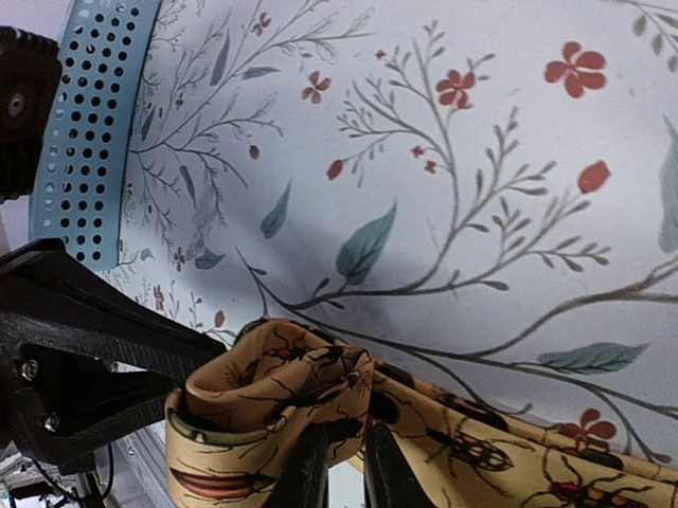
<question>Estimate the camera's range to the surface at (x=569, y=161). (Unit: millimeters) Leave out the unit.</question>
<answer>76</answer>
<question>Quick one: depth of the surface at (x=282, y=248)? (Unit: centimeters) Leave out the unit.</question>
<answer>14.3</answer>
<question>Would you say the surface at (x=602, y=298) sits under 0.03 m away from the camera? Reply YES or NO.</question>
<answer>NO</answer>
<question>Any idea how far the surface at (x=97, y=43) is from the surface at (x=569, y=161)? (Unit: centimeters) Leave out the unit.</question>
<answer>33.7</answer>
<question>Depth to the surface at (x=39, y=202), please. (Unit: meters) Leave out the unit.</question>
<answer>0.220</answer>
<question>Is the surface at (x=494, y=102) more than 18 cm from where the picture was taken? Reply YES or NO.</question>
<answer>NO</answer>
